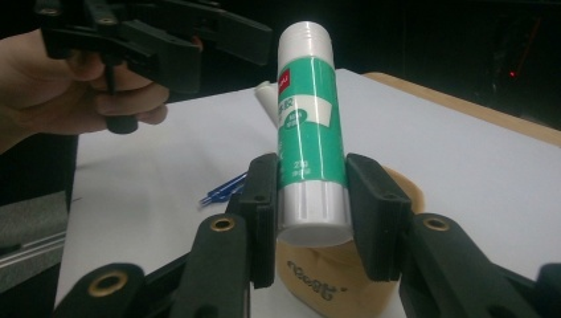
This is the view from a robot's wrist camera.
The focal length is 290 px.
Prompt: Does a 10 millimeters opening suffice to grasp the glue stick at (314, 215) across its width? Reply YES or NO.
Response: NO

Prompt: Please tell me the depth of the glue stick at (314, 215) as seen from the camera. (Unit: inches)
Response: 3.3

